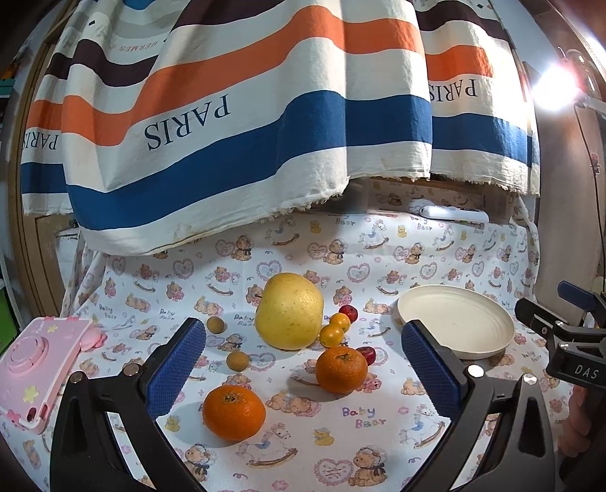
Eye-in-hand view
Report the depth value at point x=206, y=407. Round it. Spell it out.
Fourteen centimetres

Report the depth value at point x=371, y=156. Round it. Spell it out.
Twenty-eight centimetres

Report the depth value at point x=190, y=104. Round it. Spell it out.
Twenty-four centimetres

Report the depth value at point x=275, y=137. Round it. Spell it out.
Twenty-four centimetres

Report the depth value at point x=425, y=278. Round it. Spell it out.
Thirty-six centimetres

Report the depth value at point x=374, y=300. Round it. Spell it out.
Thirty-six centimetres

